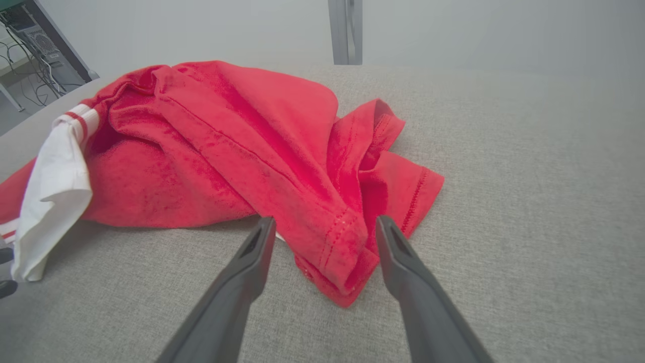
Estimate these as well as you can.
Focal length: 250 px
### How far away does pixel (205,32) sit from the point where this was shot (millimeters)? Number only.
667

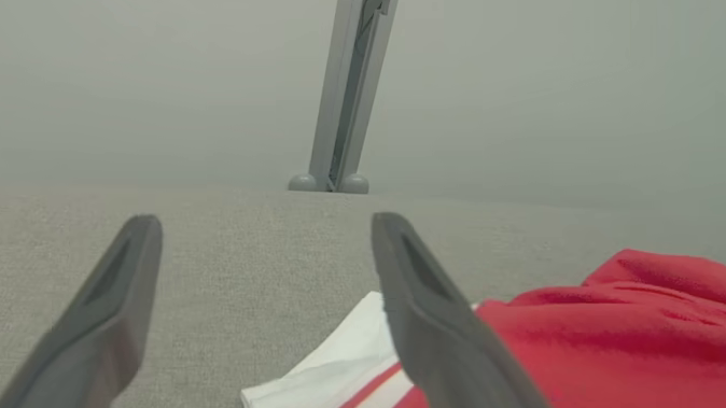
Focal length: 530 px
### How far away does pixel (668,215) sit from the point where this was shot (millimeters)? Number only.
563

